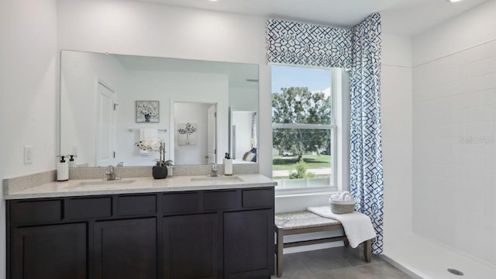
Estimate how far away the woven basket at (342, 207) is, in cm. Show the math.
Edges: (330, 208), (354, 208)
True size ≈ 26.9 cm
Apparent size = 354 − 330 = 24 px
Focal length ≈ 250 px
Distance from the camera = focal length × true size / apparent size = 250 × 26.9 / 24 = 280.2 cm
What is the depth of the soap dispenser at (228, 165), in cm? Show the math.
Edges: (227, 152), (228, 175)
True size ≈ 24.2 cm
Apparent size = √((228 − 227)² + (175 − 152)²) = 23 px
Distance from the camera = focal length × true size / apparent size = 250 × 24.2 / 23 = 263.0 cm
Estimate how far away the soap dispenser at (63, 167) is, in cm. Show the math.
Edges: (63, 155), (62, 181)
True size ≈ 22.7 cm
Apparent size = √((63 − 62)² + (181 − 155)²) = 26 px
Distance from the camera = focal length × true size / apparent size = 250 × 22.7 / 26 = 218.3 cm
